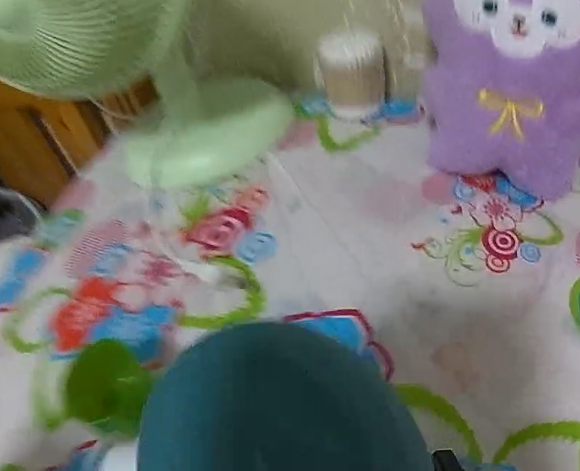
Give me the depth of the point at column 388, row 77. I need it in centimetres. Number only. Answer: 40.7
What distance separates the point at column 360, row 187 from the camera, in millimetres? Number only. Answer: 338
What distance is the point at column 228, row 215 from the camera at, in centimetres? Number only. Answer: 34.3
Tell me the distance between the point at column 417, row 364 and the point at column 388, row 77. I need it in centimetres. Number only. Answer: 28.7
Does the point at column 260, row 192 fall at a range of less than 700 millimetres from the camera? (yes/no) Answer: yes
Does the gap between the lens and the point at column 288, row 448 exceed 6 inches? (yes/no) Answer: no
